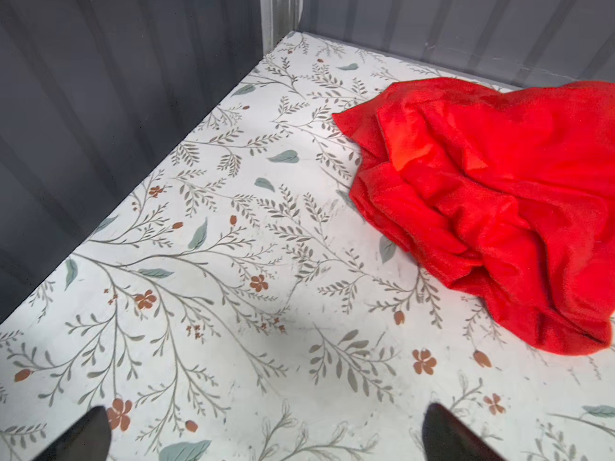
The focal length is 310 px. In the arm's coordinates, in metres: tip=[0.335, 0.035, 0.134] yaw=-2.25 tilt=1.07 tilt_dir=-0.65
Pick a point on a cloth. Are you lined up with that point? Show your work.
Cloth: pixel (521, 188)
Going straight down, the gripper lands at: (270, 450)
Offset right in the image ~ 0.166 m
Offset up in the image ~ 0.130 m
Image right, in the arm's axes = (cos(yaw), sin(yaw)) = (cos(-2.25), sin(-2.25)) = (-0.628, -0.778)
Image up, in the arm's axes = (-sin(yaw), cos(yaw)) = (0.778, -0.628)
Move = offset right * image right + offset up * image up = 0.166 * (-0.628, -0.778) + 0.130 * (0.778, -0.628) = (-0.003, -0.211) m
Target = tip + move = (0.335, 0.035) + (-0.003, -0.211) = (0.332, -0.176) m
Distance to move = sqrt((-0.003)**2 + (-0.211)**2) = 0.211 m
Lined up (within 0.02 m)? 0.211 >= 0.02, so no
